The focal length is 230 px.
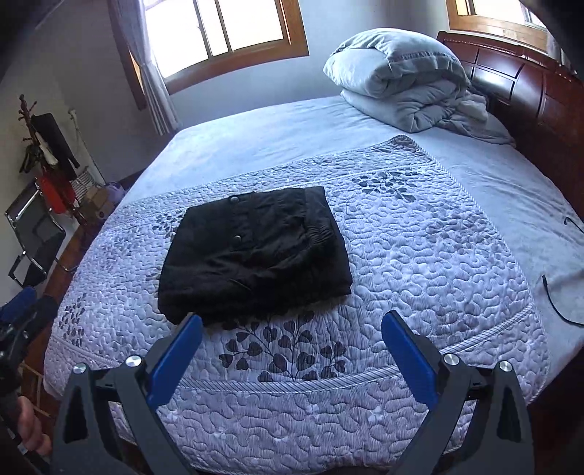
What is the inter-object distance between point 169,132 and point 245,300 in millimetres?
2170

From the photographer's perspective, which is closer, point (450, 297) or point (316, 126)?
point (450, 297)

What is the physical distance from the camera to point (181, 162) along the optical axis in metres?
0.963

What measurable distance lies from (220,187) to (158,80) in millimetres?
1786

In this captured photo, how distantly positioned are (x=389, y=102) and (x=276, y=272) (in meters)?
0.908

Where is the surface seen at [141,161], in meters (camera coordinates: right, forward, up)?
(-1.765, 2.050, 1.020)

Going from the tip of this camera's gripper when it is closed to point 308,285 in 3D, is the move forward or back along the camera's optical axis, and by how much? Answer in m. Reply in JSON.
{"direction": "forward", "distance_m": 0.191}

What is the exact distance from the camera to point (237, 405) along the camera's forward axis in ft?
0.850

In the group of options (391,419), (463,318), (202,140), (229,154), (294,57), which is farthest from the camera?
(294,57)

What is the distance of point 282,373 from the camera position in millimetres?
287

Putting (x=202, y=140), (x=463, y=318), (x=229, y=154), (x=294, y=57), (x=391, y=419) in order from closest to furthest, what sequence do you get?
(x=391, y=419) → (x=463, y=318) → (x=229, y=154) → (x=202, y=140) → (x=294, y=57)

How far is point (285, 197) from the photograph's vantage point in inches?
15.14

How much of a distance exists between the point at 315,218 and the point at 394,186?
0.300 meters

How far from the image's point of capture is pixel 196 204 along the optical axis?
64.7 cm

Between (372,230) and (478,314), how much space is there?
264mm

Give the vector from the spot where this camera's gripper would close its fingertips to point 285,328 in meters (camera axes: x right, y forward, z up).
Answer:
(-0.010, 0.199, -0.086)

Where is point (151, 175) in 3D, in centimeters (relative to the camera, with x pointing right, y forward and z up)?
(-72.2, 94.7, 37.2)

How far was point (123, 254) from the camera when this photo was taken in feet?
1.775

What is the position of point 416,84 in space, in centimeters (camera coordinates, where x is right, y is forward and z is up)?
(55.5, 67.7, 72.9)

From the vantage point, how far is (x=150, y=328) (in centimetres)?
35.3

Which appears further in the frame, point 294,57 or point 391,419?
point 294,57

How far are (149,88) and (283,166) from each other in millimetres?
1867

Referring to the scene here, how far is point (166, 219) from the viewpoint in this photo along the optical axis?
618mm

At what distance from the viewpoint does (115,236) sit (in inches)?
24.66

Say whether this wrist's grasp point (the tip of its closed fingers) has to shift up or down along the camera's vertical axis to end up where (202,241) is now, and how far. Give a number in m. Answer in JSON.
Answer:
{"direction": "up", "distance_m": 0.049}

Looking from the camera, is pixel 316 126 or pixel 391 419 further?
pixel 316 126

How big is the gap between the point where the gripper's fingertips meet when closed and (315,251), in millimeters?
187
